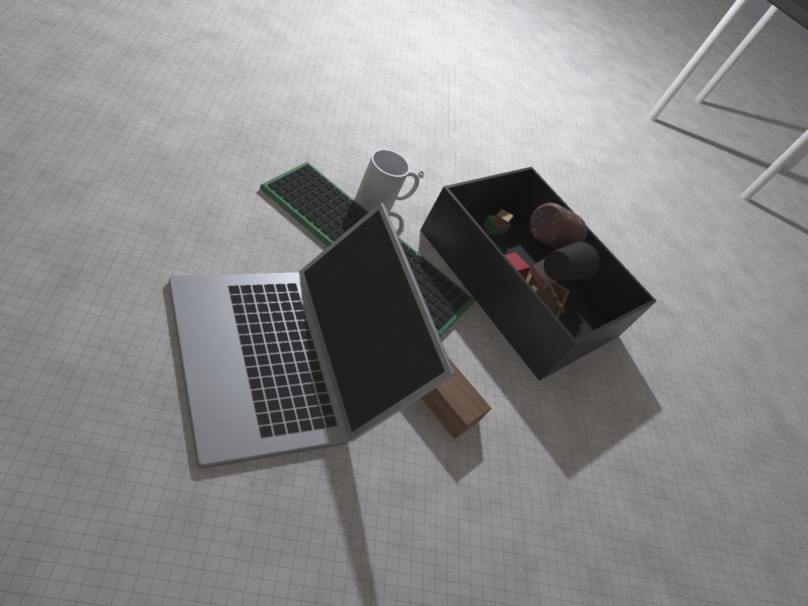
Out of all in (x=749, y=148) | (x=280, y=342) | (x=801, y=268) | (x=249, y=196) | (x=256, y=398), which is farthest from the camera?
(x=749, y=148)

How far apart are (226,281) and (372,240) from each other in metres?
0.241

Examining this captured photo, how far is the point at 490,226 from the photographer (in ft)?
4.266

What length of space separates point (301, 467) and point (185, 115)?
2.442ft

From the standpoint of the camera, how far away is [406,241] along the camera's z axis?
3.957 feet

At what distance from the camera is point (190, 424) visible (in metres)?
0.827

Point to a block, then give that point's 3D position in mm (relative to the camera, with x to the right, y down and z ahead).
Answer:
(541, 275), at (260, -51, 1167)

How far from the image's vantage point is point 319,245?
44.01 inches

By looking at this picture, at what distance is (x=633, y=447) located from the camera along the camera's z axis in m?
1.089

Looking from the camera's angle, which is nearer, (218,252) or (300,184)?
(218,252)

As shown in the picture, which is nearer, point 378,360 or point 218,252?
point 378,360

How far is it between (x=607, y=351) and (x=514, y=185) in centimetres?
39.7

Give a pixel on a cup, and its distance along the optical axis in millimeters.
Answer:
[572, 263], 1091 millimeters

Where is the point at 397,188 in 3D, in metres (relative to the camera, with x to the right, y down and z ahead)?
(-0.013, -0.216, 1.173)

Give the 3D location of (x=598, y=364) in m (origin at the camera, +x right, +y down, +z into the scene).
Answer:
(0.374, 0.119, 1.186)

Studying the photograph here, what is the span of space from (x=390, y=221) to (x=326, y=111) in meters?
0.540

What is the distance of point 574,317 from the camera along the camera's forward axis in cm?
124.1

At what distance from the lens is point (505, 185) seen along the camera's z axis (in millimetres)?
1294

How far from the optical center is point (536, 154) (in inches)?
62.44
